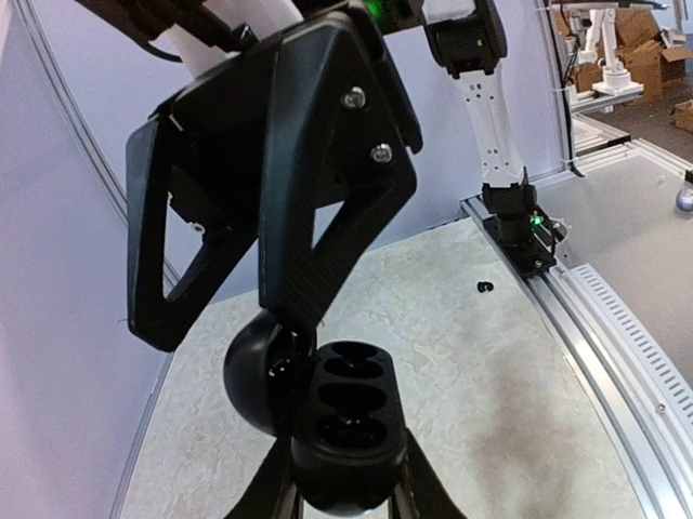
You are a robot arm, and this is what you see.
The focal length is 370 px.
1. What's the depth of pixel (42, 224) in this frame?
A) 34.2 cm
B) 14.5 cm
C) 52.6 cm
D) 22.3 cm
C
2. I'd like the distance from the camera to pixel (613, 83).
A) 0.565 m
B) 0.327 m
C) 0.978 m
C
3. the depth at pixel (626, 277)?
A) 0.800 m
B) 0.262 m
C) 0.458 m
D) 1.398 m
C
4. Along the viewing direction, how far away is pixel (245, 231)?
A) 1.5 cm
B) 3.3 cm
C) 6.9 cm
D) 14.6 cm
D
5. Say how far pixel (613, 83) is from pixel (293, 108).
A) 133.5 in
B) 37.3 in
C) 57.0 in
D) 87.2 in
C
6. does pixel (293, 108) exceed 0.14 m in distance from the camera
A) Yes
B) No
B
